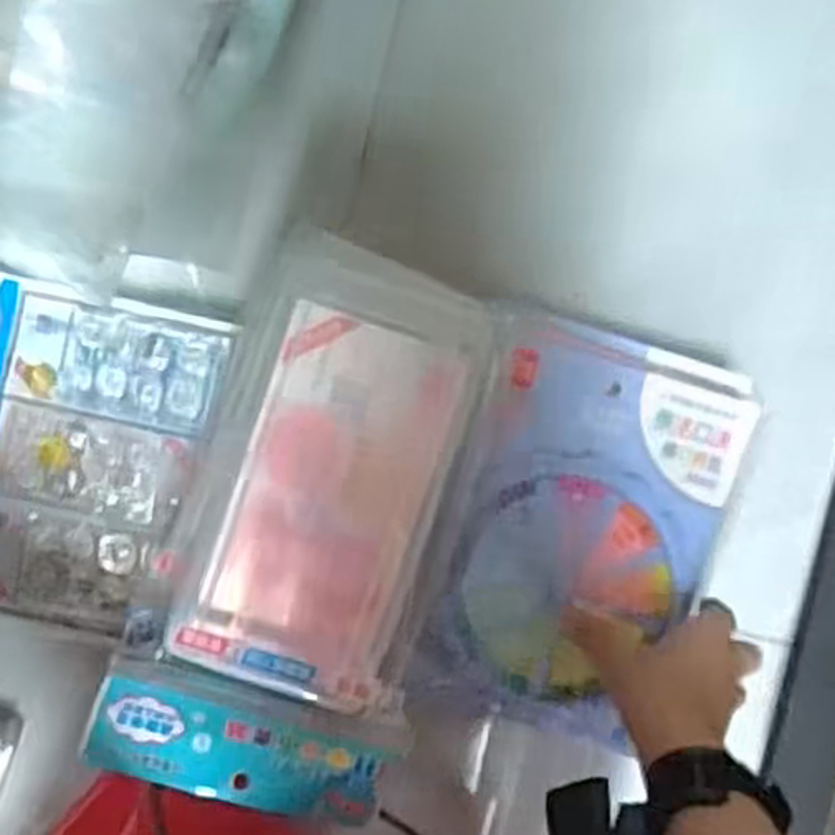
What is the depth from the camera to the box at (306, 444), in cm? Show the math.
Edges: (381, 256), (260, 687)
Actual size across the line of sight ~ 19.5 cm
Size in pixels = sqrt((381 - 260)**2 + (687 - 256)**2) = 448 px
Focal length ~ 1110 px
Depth = focal length * actual size / size in pixels = 1110 * 19.5 / 448 = 48.3 cm
